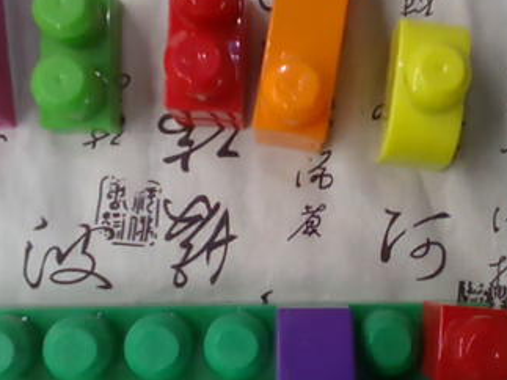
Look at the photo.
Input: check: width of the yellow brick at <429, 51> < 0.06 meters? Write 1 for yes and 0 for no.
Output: 1
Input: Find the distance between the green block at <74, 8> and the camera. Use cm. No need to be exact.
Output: 29 centimeters
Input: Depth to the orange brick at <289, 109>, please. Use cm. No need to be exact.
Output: 28 centimeters
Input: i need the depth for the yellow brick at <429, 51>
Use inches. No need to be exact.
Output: 11 inches
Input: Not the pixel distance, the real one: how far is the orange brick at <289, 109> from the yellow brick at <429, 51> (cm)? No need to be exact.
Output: 6 centimeters
